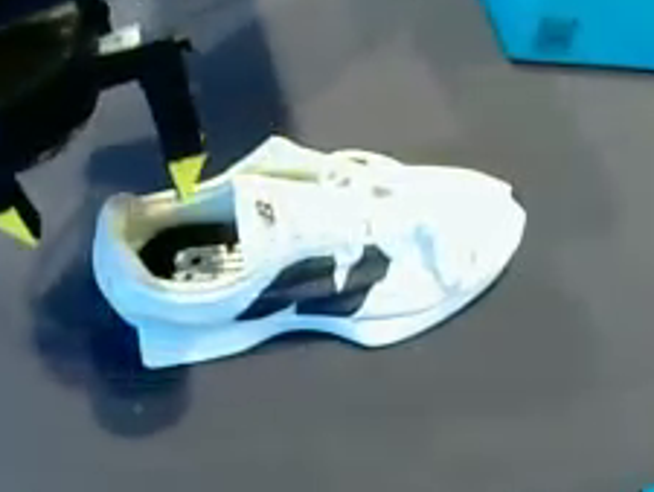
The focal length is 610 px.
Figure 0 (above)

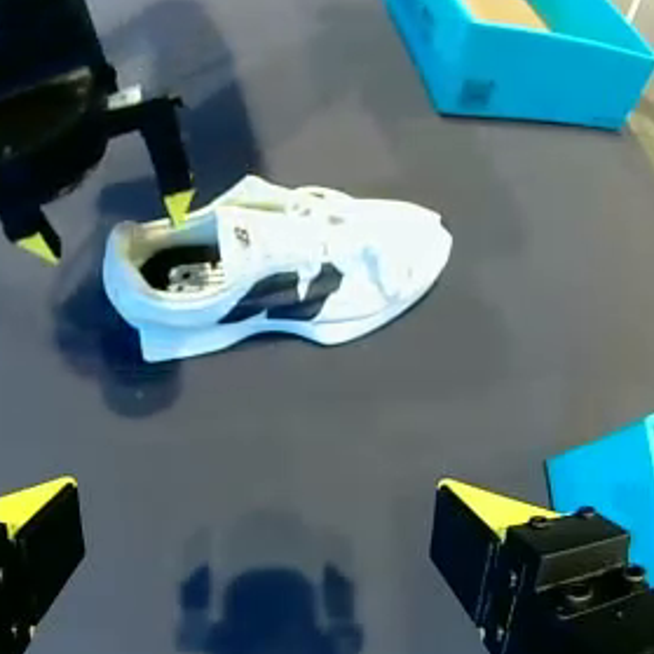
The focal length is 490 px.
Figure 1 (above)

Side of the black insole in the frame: left.
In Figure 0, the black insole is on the left.
